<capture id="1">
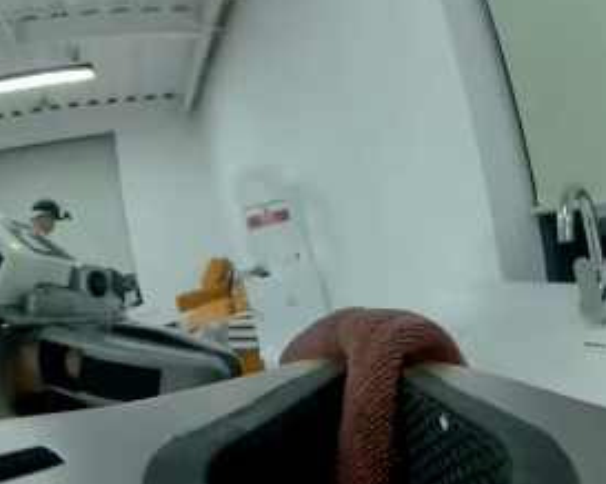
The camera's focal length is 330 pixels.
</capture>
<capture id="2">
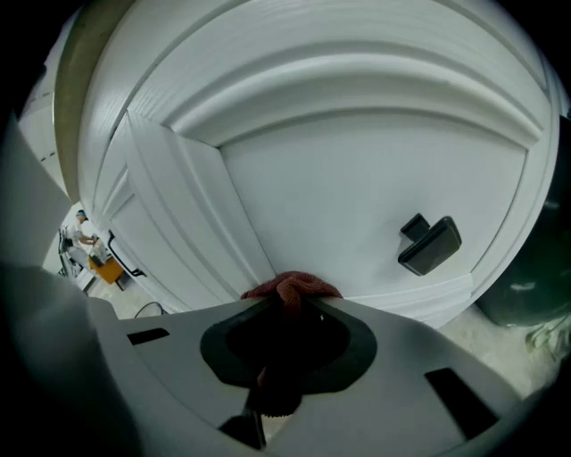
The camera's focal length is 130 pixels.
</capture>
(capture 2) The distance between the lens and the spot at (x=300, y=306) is nine centimetres.
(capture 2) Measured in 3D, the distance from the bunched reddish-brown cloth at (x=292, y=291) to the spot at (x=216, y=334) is six centimetres.
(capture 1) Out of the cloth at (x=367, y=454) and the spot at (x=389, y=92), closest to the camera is the cloth at (x=367, y=454).
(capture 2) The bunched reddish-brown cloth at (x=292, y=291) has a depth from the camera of ten centimetres.
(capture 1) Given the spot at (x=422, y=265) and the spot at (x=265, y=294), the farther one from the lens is the spot at (x=265, y=294).
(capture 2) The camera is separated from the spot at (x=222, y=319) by six centimetres.
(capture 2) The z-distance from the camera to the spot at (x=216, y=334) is five centimetres.
